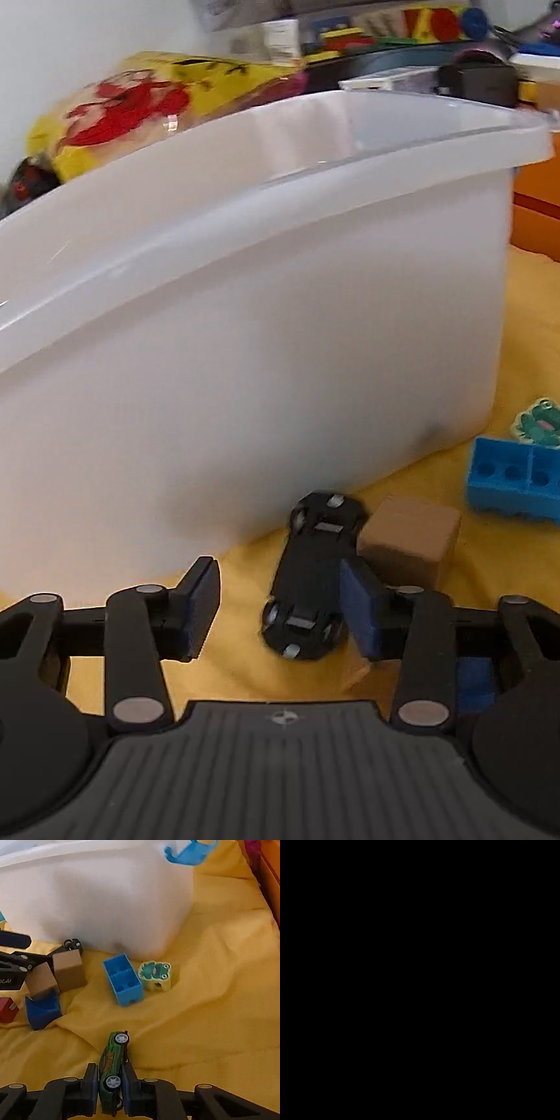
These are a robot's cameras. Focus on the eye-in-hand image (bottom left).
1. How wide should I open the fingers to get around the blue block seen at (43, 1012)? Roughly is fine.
32 millimetres
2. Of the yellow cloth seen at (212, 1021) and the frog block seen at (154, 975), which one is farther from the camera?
the frog block
